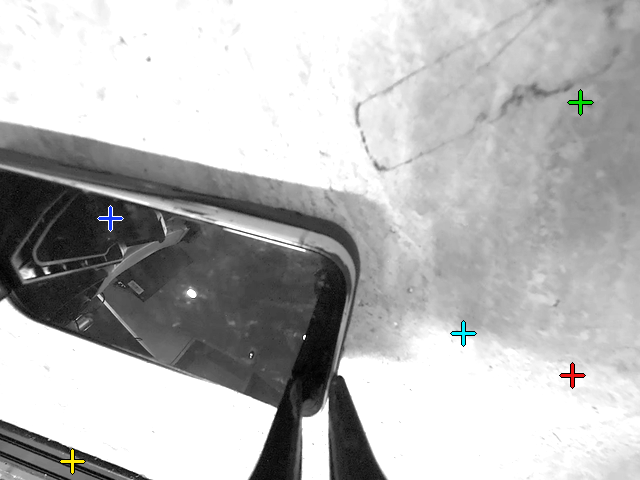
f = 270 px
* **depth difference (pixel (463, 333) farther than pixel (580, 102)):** 3.0 centimetres
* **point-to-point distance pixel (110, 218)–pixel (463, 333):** 12.6 centimetres
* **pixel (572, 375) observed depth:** 9.1 centimetres
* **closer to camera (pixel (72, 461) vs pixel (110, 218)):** Pixel (110, 218)
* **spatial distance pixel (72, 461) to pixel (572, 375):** 30.3 centimetres
